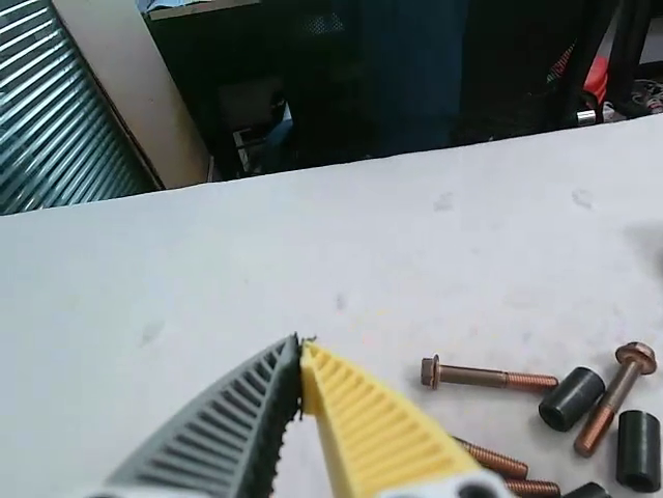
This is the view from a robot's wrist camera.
**Question:** Could you estimate how far point (646, 227) is from the camera? I need it in centimeters. Roughly is fine.
**Answer:** 30 centimeters.

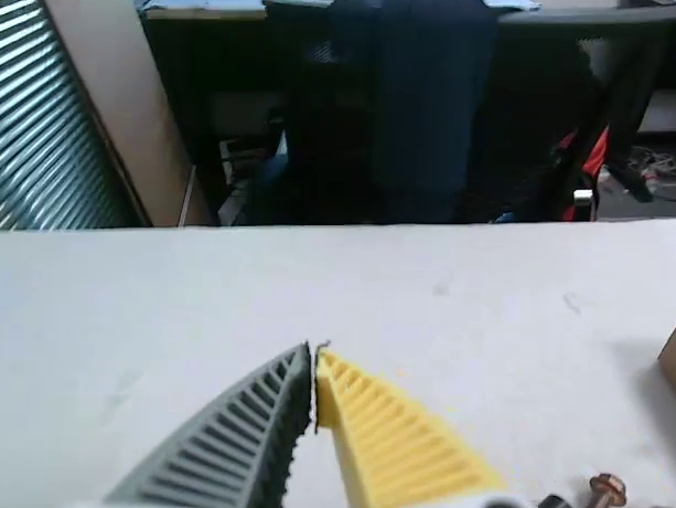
**Question:** Could you estimate how far point (67, 395) is from the camera? I need it in centimeters. Roughly is fine.
**Answer:** 35 centimeters.

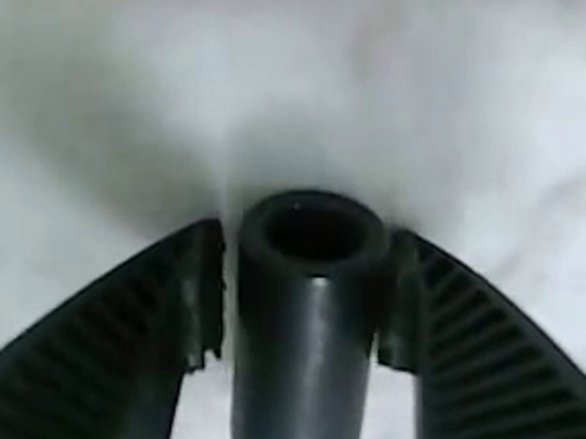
**Question:** Could you estimate how far point (274, 107) is from the camera? I need it in centimeters. Roughly is fine.
**Answer:** 12 centimeters.

